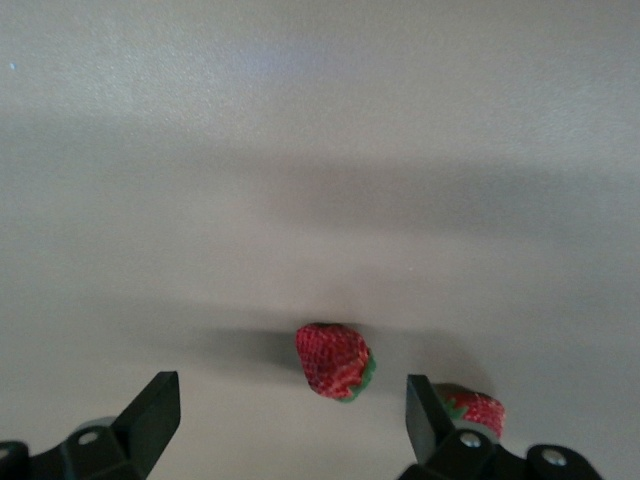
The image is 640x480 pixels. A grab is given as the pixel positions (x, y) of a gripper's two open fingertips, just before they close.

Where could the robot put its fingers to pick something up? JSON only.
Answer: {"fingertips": [[273, 354], [396, 353]]}

